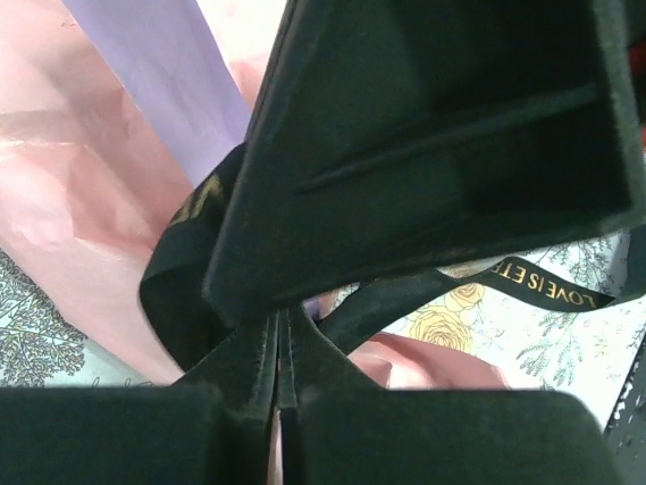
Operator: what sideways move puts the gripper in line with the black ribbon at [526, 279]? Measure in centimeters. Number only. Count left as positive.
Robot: -15.5
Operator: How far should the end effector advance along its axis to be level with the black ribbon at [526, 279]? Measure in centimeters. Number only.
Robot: 9.9
